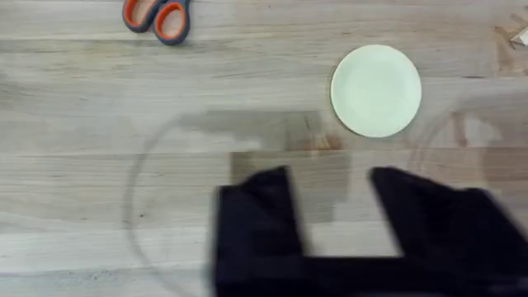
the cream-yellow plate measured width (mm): 114
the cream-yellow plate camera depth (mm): 378
